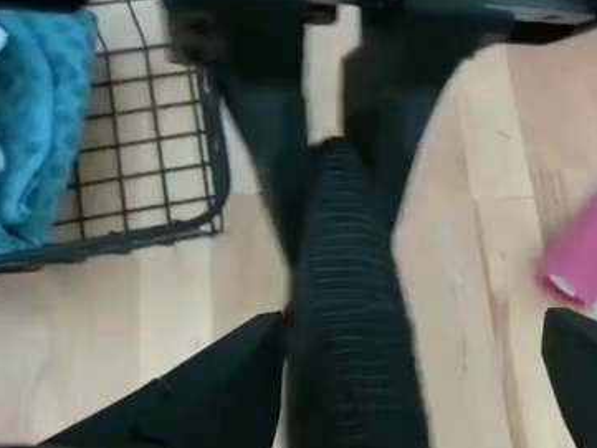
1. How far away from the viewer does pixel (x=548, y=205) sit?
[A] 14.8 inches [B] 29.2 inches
A
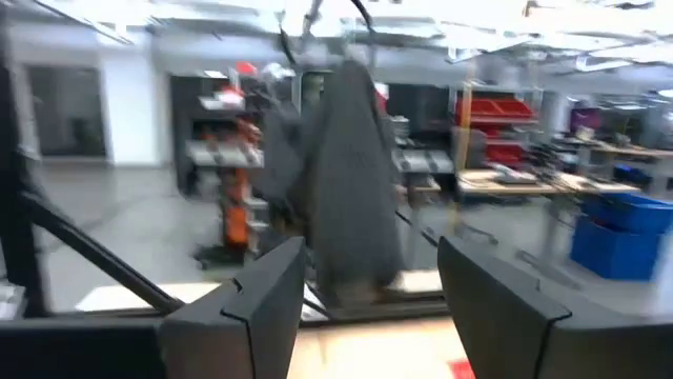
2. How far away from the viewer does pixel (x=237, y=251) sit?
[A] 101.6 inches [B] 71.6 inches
A
